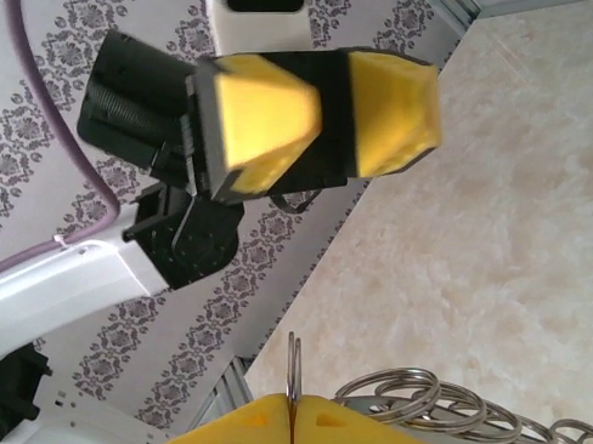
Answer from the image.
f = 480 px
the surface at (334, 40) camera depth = 78.7 centimetres
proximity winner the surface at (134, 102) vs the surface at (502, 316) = the surface at (134, 102)
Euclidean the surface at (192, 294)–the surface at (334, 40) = 48.4 centimetres
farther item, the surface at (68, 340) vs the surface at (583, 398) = the surface at (68, 340)
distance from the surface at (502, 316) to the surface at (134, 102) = 39.0 centimetres
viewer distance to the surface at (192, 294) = 81.7 centimetres
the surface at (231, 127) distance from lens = 16.6 centimetres
